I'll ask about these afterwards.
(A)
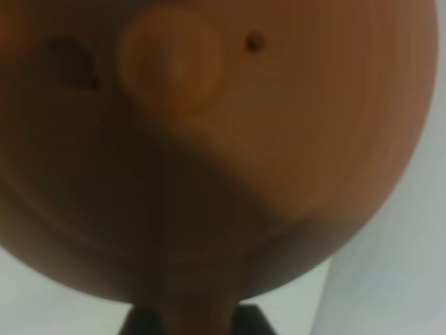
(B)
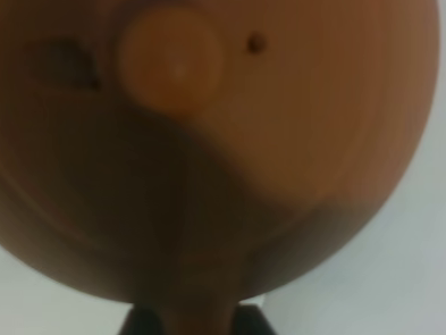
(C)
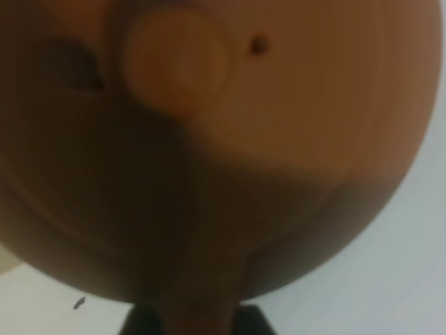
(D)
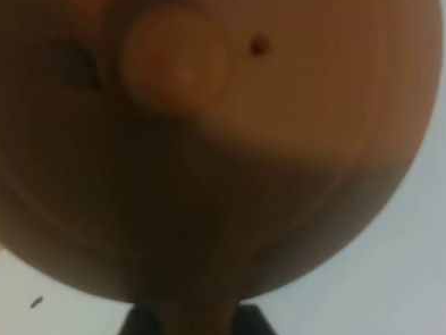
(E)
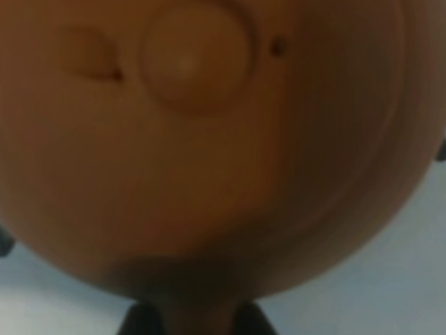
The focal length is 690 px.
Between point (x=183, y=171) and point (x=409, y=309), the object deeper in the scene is point (x=409, y=309).
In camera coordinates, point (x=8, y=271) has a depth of 0.160 meters.
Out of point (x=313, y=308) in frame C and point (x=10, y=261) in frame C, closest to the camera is point (x=10, y=261) in frame C.
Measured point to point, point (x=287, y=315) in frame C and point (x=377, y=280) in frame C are 0.088 meters apart.
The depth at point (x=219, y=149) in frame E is 0.129 meters.
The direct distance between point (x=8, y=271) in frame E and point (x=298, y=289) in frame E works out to 0.069 meters.
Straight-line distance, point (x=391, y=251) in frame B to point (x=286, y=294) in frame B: 0.089 meters.
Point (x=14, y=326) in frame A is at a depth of 0.273 meters.
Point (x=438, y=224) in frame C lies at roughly 0.508 meters from the camera.
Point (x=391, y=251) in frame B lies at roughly 0.458 meters from the camera.
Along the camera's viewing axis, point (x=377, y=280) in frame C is 0.540 meters out.
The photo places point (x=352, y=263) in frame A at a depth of 0.494 meters.
